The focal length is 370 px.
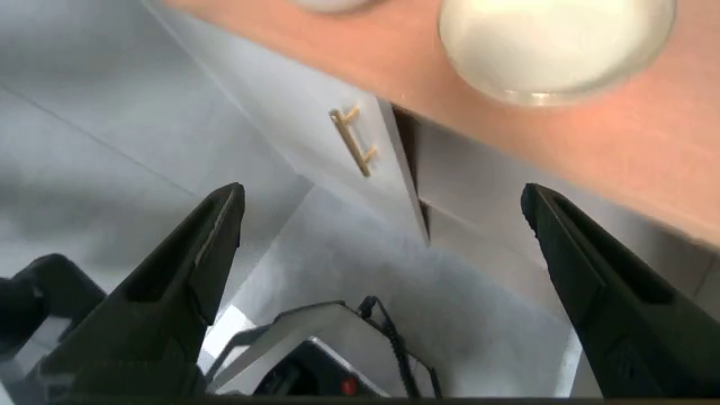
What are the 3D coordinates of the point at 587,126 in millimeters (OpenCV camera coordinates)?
(152, -50, 244)

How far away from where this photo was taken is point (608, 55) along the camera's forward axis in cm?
25.5

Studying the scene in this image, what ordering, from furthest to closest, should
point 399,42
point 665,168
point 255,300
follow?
point 255,300 → point 399,42 → point 665,168

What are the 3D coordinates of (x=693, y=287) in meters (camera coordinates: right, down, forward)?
(0.453, 0.117, 0.495)

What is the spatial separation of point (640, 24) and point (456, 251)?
669mm

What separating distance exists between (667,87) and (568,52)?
66 mm

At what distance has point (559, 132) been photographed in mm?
247

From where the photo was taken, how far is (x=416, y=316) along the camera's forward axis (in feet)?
3.143

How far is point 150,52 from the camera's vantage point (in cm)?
57.6

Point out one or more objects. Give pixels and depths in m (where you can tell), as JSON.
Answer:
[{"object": "shallower bowl", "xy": [558, 41], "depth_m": 0.271}, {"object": "gold handle", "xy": [350, 143]}]

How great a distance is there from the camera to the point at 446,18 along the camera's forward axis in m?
0.273

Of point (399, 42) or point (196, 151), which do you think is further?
point (196, 151)

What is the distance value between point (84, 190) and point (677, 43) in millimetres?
777

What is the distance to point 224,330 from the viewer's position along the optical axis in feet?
3.578

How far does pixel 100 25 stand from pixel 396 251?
79.6 centimetres

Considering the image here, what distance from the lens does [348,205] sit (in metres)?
1.107

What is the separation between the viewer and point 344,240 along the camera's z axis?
3.527 feet

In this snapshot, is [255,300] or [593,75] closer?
[593,75]
